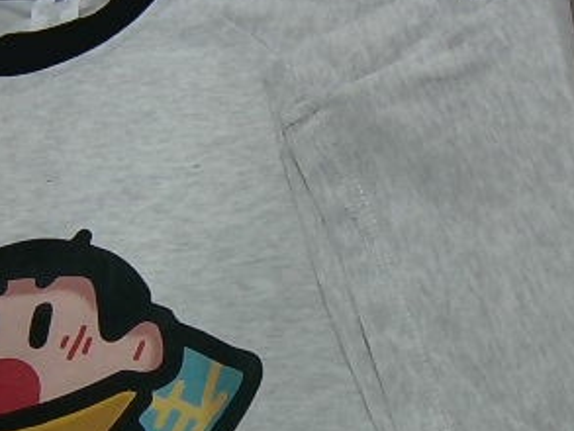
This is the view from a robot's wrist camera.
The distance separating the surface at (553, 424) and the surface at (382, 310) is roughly 7.8cm.
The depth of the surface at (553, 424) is 30.1cm.
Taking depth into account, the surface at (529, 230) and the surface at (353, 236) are 7.1cm apart.
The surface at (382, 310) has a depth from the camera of 34.4cm.
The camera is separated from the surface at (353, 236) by 36.1cm.
